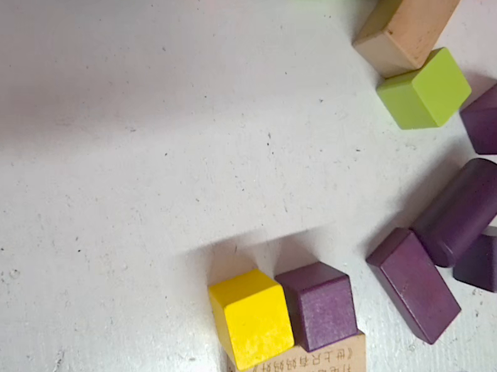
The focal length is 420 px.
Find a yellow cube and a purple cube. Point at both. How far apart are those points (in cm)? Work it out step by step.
Yellow cube: at (245, 299), depth ≈ 18.8 cm
Purple cube: at (317, 286), depth ≈ 20.1 cm
Difference across the image ≈ 3.4 cm
Depth difference = 20.1 − 18.8 = 1.3 cm
Total distance = √(difference across the image² + depth difference²) = √(3.4² + 1.3²) = 3.6 cm
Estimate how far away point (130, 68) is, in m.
0.199
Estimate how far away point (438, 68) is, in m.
0.220
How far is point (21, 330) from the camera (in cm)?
18.7
